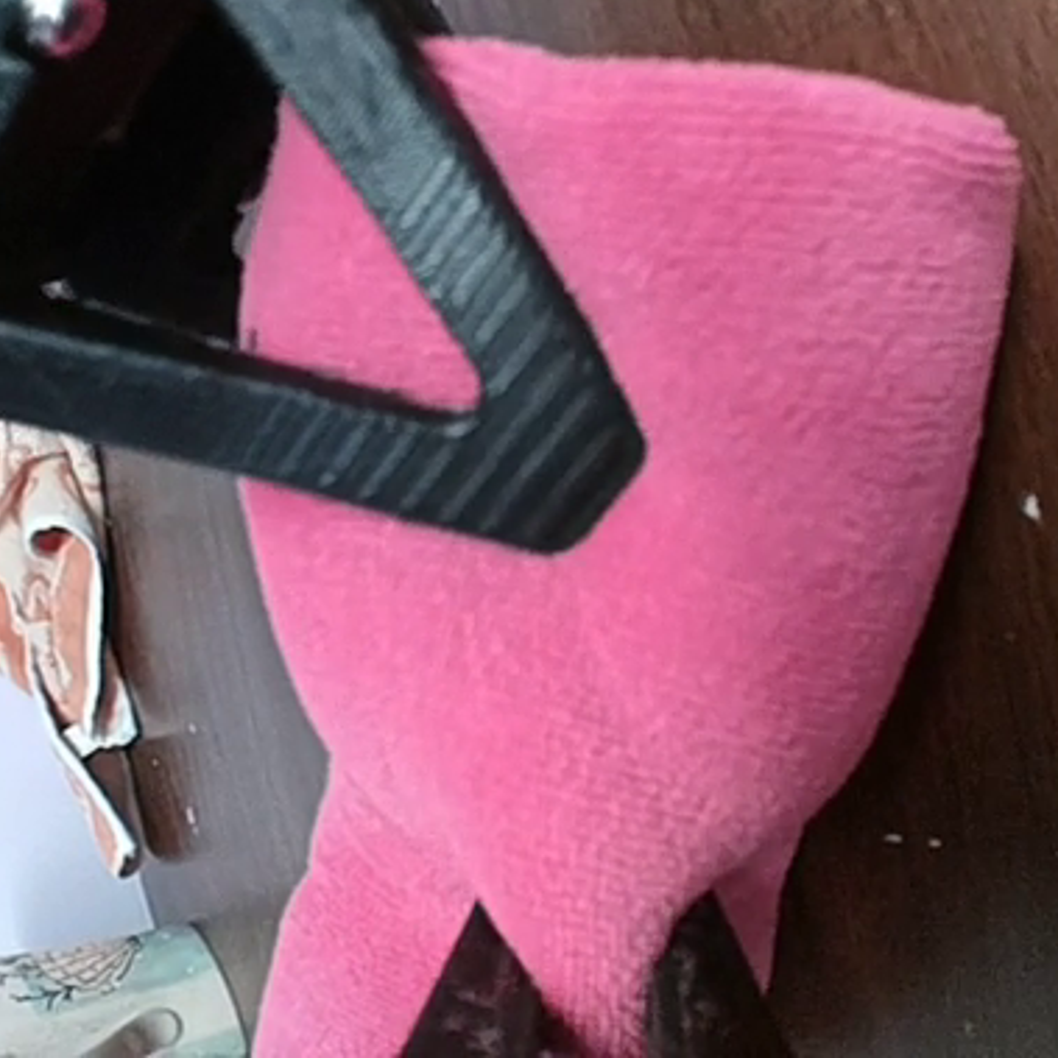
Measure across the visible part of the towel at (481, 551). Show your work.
Physical span ≈ 6.6 cm
Opposite edges: (246, 506), (914, 636)
Span in the image = √((914 − 246)² + (636 − 506)²) = 681 px
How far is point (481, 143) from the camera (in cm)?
7.4
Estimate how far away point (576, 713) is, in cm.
7.7
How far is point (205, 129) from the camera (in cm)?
10.6
